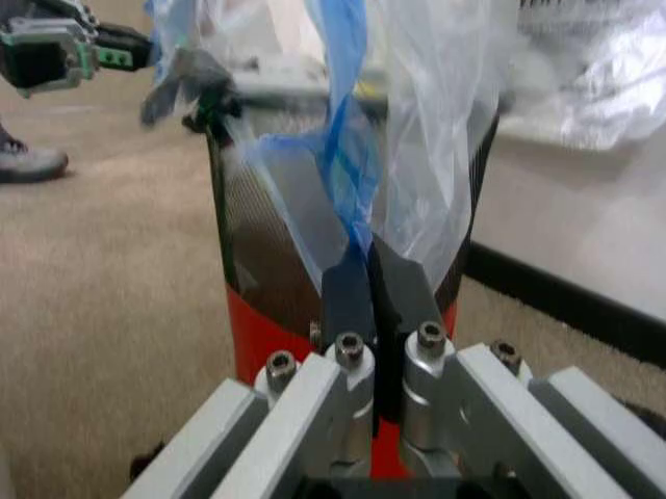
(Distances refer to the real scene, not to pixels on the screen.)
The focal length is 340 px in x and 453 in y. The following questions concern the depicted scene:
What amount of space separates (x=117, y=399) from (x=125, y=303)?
172 mm

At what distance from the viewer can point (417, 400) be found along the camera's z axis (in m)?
0.088

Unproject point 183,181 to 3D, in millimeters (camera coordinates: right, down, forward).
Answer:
(-421, -153, 968)

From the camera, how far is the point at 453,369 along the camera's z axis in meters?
0.080

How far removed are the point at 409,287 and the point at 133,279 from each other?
1.954ft

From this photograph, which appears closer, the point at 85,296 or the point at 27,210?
the point at 85,296

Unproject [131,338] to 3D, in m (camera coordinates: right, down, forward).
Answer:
(-0.276, 0.090, 0.467)

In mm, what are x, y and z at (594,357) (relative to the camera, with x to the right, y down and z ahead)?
(355, 105, 447)

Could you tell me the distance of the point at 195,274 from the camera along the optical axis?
1.935 feet

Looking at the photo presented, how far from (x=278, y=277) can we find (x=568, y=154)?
441 millimetres

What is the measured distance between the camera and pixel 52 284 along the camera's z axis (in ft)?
1.843

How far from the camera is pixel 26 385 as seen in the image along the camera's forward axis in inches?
15.77

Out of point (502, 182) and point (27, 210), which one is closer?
point (502, 182)

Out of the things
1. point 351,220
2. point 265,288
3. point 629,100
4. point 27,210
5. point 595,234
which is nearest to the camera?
point 351,220

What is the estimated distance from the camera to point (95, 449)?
341mm

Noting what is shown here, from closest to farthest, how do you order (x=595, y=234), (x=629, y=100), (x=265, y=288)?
(x=265, y=288) → (x=629, y=100) → (x=595, y=234)

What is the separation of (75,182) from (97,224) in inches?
11.67

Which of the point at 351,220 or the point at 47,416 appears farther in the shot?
the point at 47,416

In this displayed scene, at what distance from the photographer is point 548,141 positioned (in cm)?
41.2

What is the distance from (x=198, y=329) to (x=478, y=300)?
17.09 inches

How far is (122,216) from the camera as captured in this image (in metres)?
0.773

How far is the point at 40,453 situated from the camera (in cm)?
33.6

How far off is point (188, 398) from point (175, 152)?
978 millimetres
